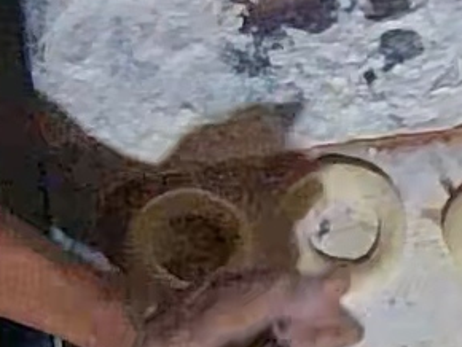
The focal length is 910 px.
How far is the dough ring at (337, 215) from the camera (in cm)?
54.9
